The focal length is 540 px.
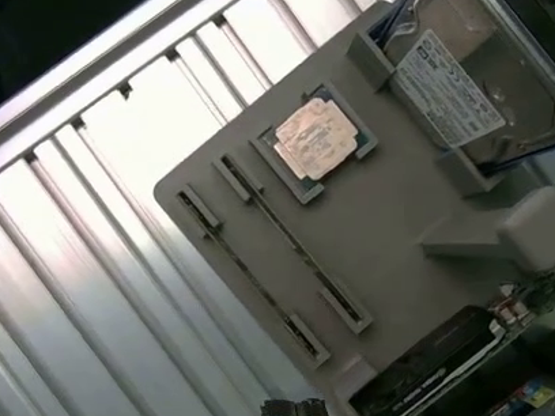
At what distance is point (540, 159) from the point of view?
14.99 inches

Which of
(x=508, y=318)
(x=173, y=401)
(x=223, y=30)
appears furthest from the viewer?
(x=223, y=30)

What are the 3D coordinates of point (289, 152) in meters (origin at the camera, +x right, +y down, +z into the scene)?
(0.007, -0.035, 0.351)

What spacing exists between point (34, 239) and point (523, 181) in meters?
0.336

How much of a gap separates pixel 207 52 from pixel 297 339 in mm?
203

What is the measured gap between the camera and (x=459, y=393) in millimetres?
358

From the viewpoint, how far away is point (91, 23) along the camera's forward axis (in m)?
1.200

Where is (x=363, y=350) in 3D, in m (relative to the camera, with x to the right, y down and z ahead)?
(0.058, 0.095, 0.352)

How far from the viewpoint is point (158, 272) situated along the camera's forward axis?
36.2cm

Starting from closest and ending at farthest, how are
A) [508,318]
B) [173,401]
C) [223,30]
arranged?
1. [508,318]
2. [173,401]
3. [223,30]

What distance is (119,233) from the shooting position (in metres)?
0.365

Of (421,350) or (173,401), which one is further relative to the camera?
(173,401)

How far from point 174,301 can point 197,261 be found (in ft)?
0.103

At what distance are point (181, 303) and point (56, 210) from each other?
10.7 centimetres

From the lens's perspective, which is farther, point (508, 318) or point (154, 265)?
point (154, 265)

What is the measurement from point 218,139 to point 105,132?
7.8 cm

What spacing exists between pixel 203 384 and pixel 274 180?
14.7 centimetres

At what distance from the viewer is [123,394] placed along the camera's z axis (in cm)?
35.5

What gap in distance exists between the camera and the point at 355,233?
0.360 metres

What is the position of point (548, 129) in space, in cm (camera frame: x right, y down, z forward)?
(12.2, -3.5, 24.6)

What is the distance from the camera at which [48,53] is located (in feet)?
3.914

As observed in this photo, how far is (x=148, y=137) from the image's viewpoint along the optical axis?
1.213 ft

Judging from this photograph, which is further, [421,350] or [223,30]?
[223,30]
